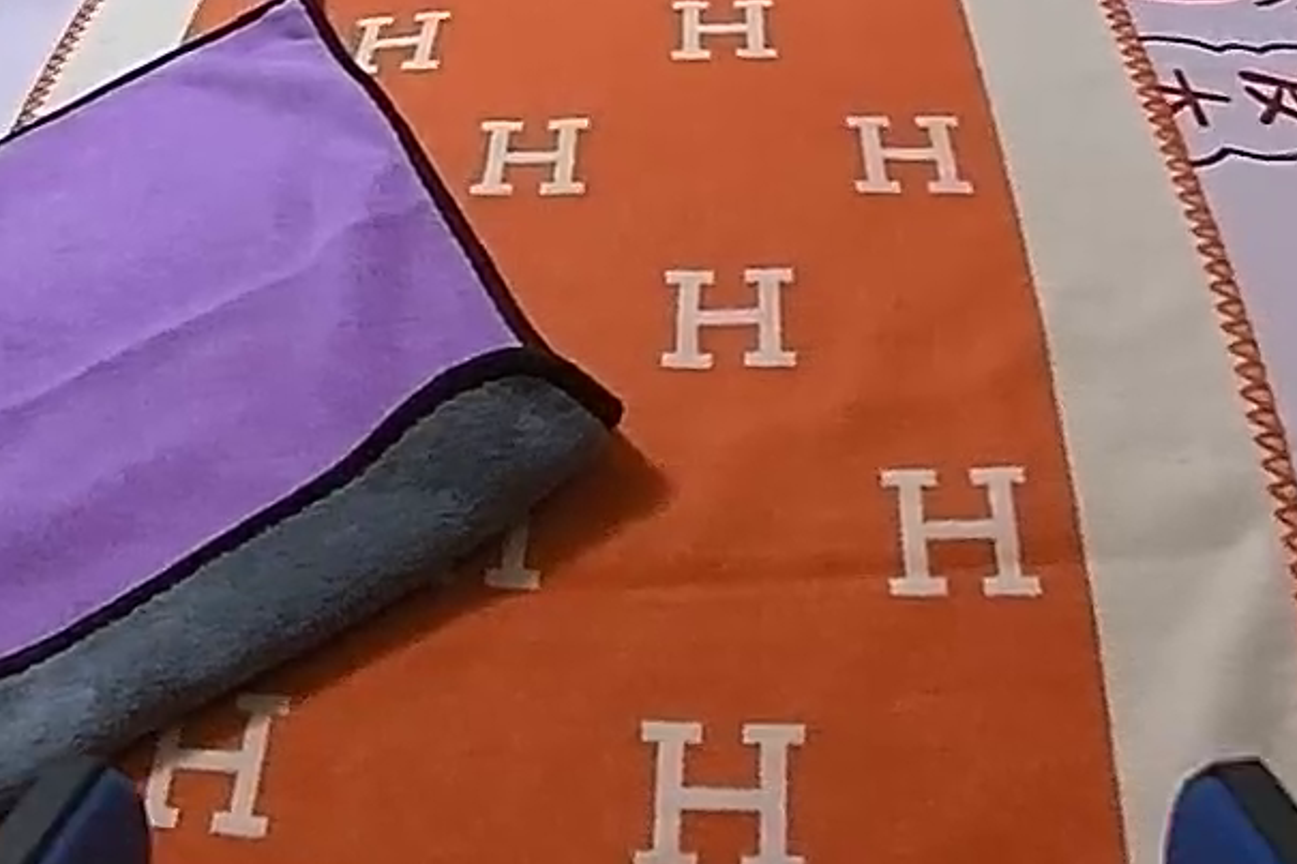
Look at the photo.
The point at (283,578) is 1.8 cm above the work surface.
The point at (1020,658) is 0.0 cm above the work surface.
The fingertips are 21.2 cm off the work surface.
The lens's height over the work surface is 33.4 cm.
